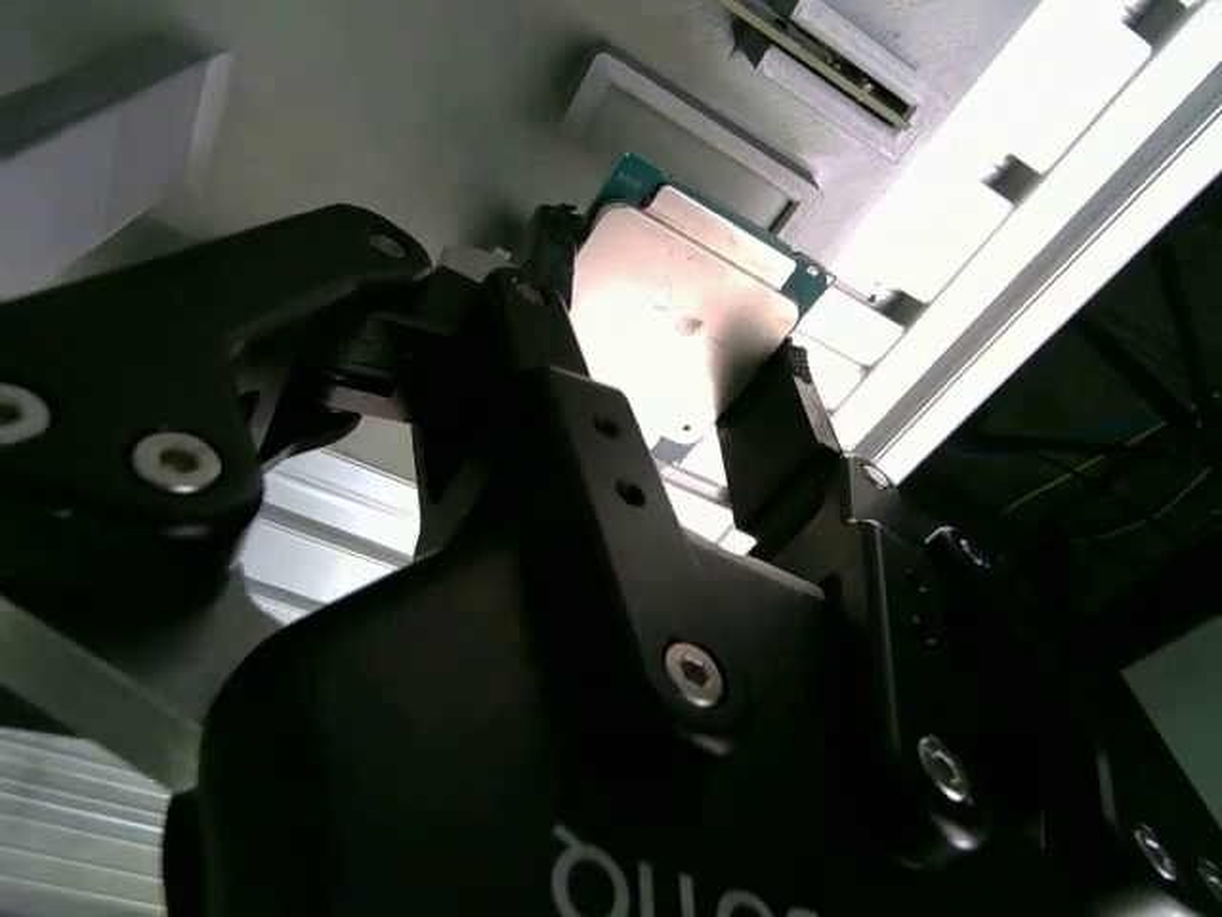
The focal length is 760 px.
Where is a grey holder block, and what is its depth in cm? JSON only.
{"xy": [100, 138], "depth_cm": 12.7}
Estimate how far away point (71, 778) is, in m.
0.361
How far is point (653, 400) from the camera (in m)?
0.157
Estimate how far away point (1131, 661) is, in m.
1.102
